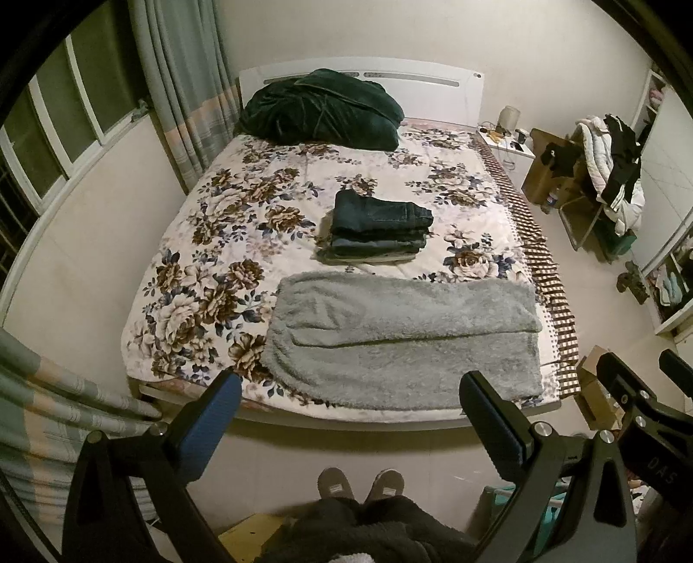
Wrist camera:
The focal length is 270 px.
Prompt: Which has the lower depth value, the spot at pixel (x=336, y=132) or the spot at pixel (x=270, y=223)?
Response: The spot at pixel (x=270, y=223).

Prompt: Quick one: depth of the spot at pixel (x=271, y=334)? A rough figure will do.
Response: Around 77cm.

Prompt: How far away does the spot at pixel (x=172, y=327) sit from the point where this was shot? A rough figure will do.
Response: Around 79cm.

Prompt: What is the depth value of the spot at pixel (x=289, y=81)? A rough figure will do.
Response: Around 131cm.

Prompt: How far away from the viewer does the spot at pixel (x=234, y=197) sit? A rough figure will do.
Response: Around 112cm.

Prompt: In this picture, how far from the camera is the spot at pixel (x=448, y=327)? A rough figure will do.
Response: Around 75cm.

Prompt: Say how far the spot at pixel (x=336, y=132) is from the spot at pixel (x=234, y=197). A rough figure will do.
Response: Around 66cm.

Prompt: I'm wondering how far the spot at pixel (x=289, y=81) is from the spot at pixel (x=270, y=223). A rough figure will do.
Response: Around 116cm.

